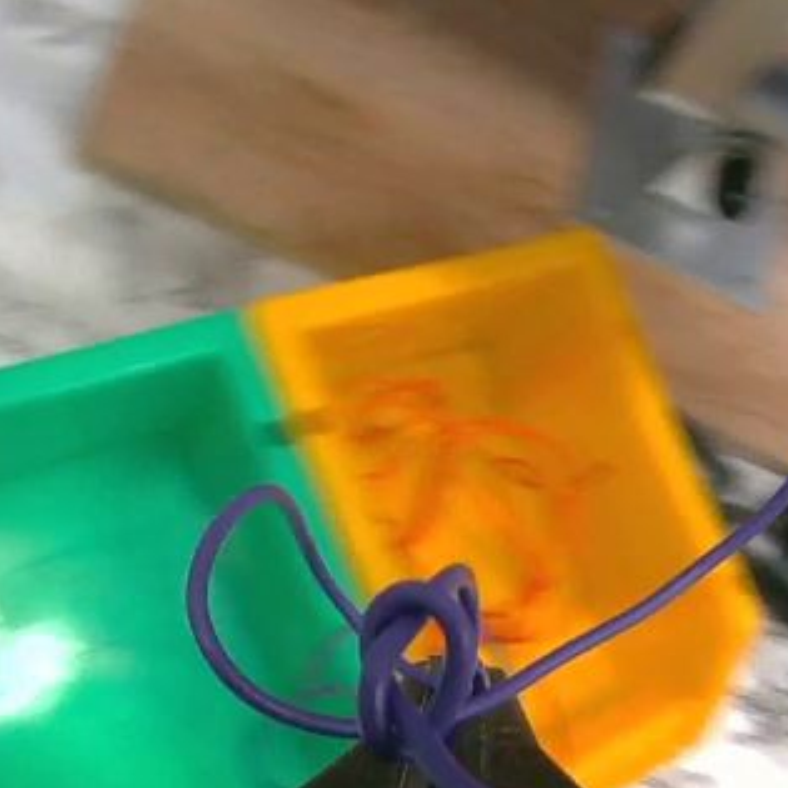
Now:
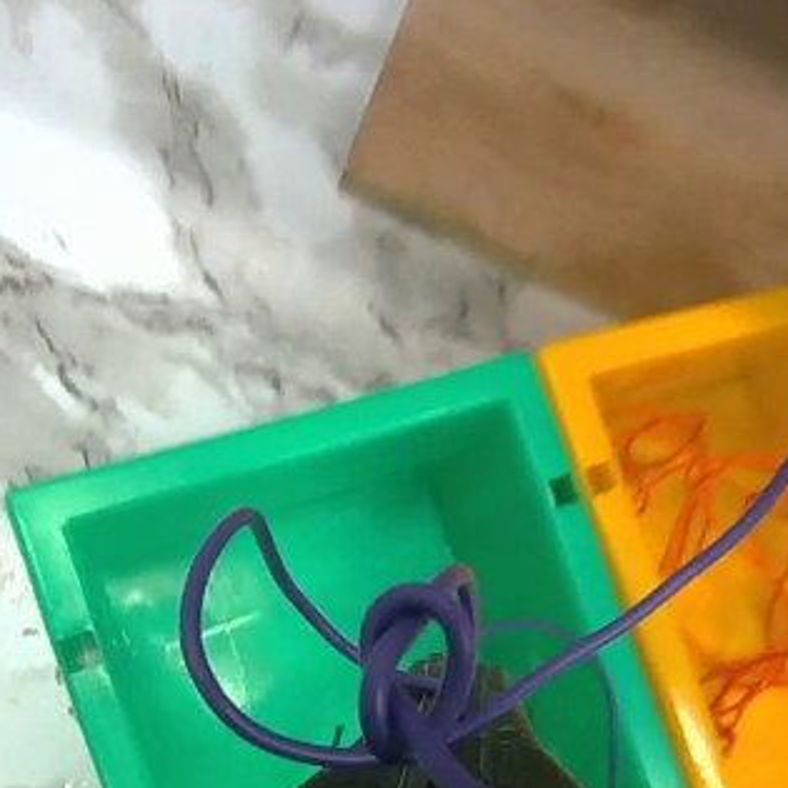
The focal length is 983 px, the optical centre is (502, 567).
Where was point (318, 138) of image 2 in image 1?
[53, 115]
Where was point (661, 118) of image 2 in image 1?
[391, 104]
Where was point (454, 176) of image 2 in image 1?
[188, 154]
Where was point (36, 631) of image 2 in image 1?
out of view
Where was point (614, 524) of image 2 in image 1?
[323, 464]
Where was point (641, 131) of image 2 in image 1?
[372, 116]
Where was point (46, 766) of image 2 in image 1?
out of view
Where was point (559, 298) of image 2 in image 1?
[299, 271]
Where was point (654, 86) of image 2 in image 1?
[383, 74]
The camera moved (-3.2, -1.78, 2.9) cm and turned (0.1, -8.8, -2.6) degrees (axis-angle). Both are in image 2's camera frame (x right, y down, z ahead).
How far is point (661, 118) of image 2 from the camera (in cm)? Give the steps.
Same point in image 1: (391, 104)
Lens distortion: small
With the camera's turn undone = (391, 104) rotated by (-0.1, 8.8, 2.6) degrees = (563, 107)
Disparity in x = 563 − 661 = -98 px
Pixels from centre = 563 − 502 = 61 px
Depth = (focal length × move right − pixels from centre × move ahead) ÷ disparity = (983 × (-3.2) − 61 × 2.9) ÷ (-98) = (-3145.6 − 176.9) ÷ (-98) = -3322.5 ÷ (-98) = 33.9 cm
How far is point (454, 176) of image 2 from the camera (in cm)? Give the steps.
Same point in image 1: (188, 154)
Lens distortion: small
With the camera's turn undone = (188, 154) rotated by (-0.1, 8.8, 2.6) degrees = (366, 160)
Disparity in x = 366 − 454 = -88 px
Pixels from centre = 366 − 502 = -136 px
Depth = (focal length × move right − pixels from centre × move ahead) ÷ disparity = (983 × (-3.2) − (-136) × 2.9) ÷ (-88) = (-3145.6 − (-394.4)) ÷ (-88) = -2751.2 ÷ (-88) = 31.3 cm
